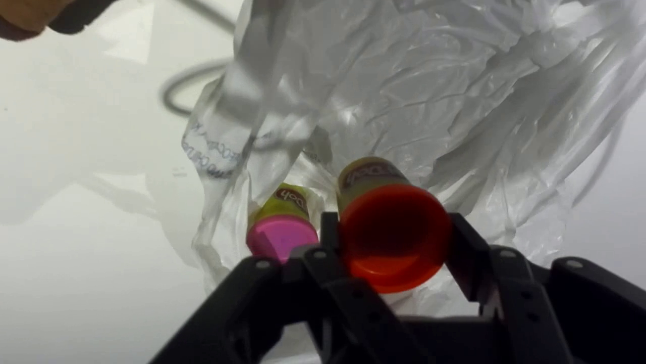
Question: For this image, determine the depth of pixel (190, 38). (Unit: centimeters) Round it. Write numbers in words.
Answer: twenty-three centimetres

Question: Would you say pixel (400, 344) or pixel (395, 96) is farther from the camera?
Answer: pixel (395, 96)

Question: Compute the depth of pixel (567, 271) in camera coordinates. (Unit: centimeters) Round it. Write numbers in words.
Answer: eleven centimetres

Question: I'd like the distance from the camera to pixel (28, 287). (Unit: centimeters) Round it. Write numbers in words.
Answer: thirty-five centimetres

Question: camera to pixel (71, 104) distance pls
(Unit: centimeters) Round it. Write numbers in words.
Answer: twenty-five centimetres

